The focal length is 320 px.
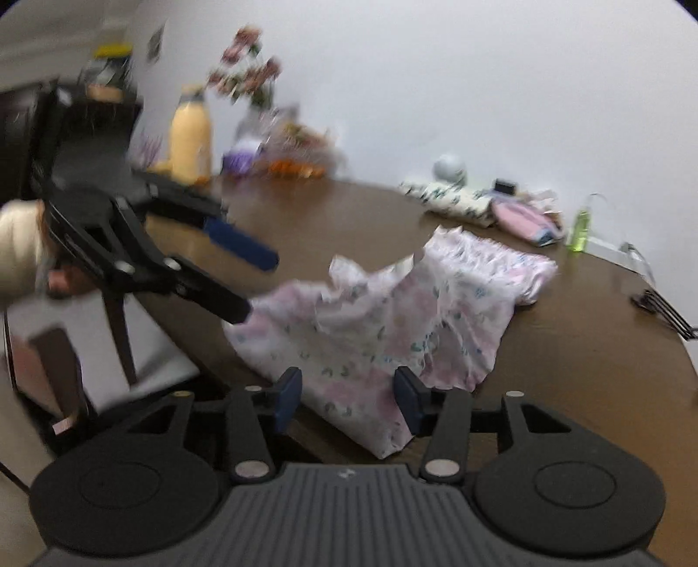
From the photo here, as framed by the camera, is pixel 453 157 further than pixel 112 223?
Yes

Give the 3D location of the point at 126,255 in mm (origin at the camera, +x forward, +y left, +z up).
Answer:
(152, 128, 25)

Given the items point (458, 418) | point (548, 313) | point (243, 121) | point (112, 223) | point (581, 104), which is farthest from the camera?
point (243, 121)

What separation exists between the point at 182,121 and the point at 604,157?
3.701 ft

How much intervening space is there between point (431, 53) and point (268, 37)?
0.767m

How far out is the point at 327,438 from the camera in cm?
18.2

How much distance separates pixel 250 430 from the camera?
70 millimetres

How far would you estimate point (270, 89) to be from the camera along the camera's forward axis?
986 mm

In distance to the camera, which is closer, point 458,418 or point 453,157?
point 458,418

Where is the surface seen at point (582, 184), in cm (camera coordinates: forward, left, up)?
(60.3, -55.9, 27.7)

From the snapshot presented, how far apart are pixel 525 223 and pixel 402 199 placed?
1.109 feet

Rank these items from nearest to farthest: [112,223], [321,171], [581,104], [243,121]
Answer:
[112,223] → [581,104] → [321,171] → [243,121]

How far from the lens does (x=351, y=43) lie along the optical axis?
82.6 cm

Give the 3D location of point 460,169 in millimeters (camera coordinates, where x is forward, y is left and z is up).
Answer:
(758, -284, 336)

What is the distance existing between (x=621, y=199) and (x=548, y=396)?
67.1 cm

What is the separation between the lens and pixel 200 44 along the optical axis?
1.294 meters

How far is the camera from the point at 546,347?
27.1 centimetres

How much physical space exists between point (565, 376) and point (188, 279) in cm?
29.8

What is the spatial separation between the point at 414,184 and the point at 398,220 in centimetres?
33.5

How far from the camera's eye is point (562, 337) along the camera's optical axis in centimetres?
28.8

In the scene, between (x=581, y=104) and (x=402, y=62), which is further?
(x=402, y=62)

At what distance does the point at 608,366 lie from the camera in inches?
9.63

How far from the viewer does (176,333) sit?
253 mm
